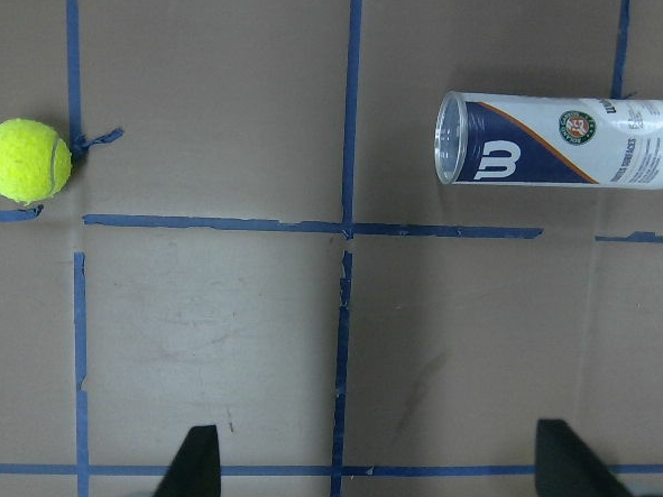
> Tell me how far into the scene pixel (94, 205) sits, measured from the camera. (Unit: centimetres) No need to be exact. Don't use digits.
Forty-six centimetres
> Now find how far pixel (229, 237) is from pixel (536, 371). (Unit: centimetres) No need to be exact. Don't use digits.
Thirty-two centimetres
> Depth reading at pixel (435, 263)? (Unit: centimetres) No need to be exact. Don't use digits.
Forty-nine centimetres
